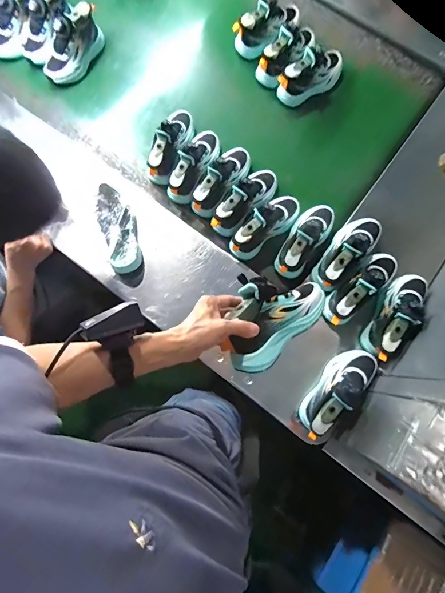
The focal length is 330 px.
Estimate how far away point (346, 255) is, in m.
0.706
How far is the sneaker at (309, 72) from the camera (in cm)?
88.5
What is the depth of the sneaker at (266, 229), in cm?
77.8
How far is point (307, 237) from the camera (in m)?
0.744
